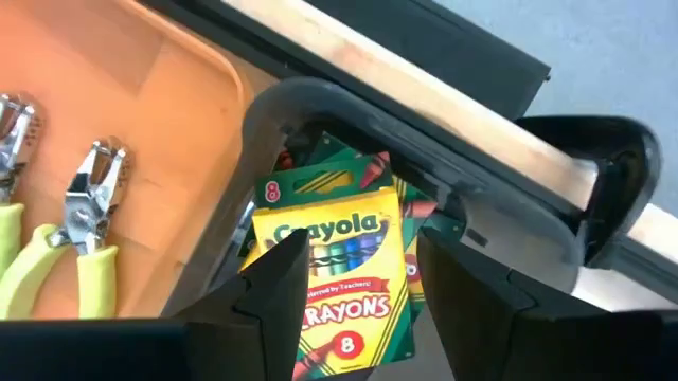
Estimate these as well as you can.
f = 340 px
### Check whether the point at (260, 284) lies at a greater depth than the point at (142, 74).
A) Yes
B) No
B

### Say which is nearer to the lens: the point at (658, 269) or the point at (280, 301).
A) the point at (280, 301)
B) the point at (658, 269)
A

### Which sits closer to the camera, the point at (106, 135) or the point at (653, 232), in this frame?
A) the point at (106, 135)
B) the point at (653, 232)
B

